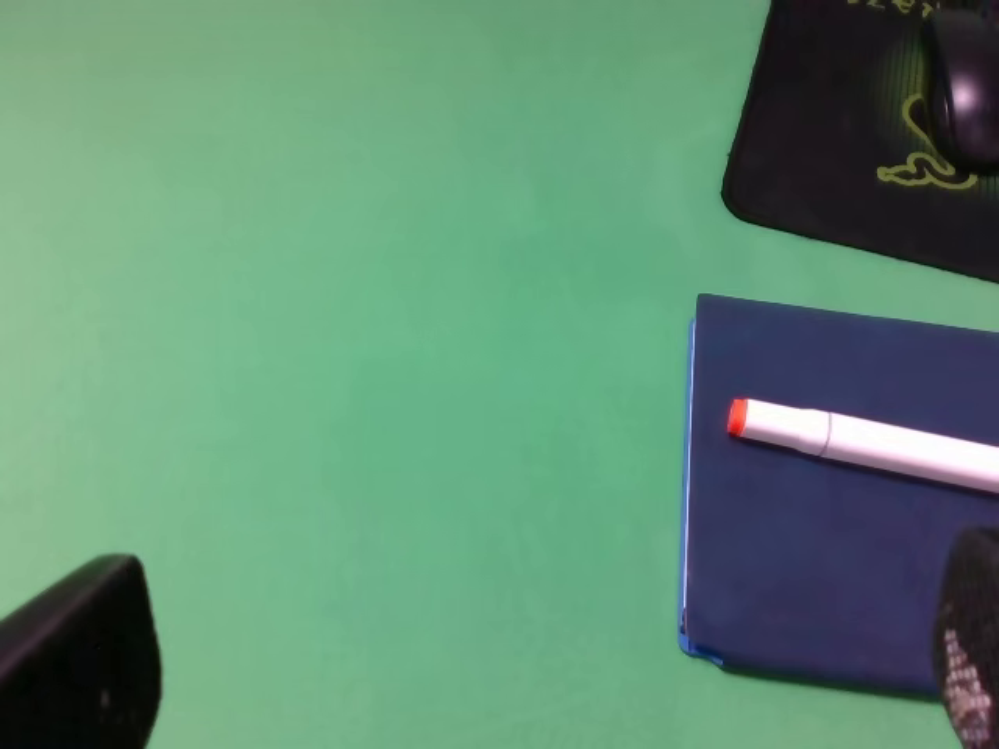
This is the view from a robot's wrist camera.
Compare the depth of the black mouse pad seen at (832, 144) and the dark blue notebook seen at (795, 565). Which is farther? The black mouse pad, by depth.
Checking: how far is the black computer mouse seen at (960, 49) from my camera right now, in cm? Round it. Roughly 49 cm from the viewpoint.
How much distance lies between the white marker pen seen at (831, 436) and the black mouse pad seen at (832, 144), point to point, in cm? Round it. About 19 cm.
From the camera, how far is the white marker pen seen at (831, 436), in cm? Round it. Approximately 38 cm.
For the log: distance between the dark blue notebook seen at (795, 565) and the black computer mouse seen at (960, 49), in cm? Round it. Around 30 cm.
